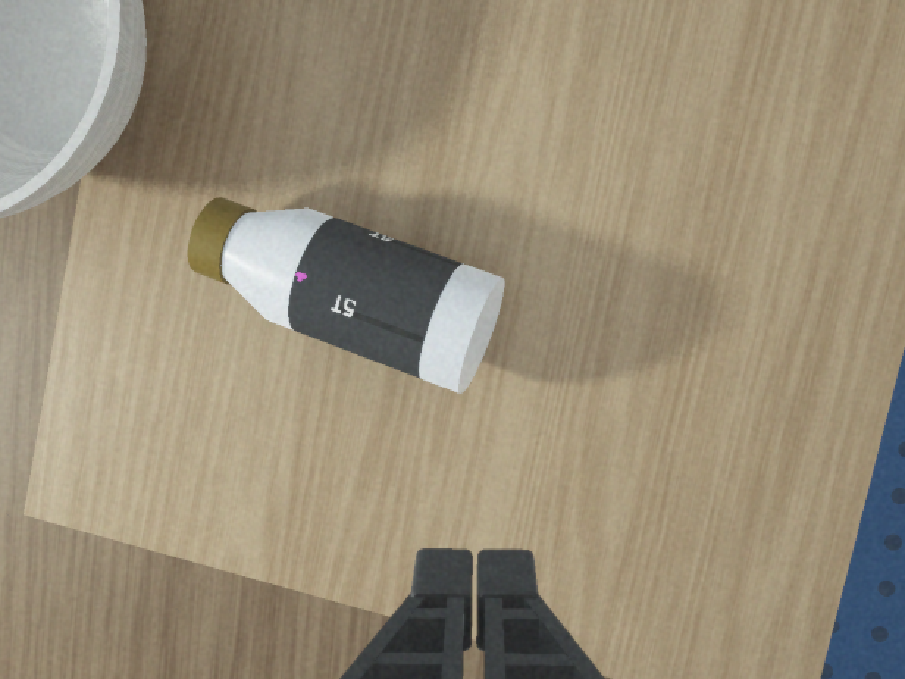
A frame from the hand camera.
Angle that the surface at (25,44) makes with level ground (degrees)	0
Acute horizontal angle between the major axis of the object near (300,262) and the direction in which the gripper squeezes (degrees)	19
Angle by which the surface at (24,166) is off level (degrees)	53
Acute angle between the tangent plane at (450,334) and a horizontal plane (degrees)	3
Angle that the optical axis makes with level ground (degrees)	78
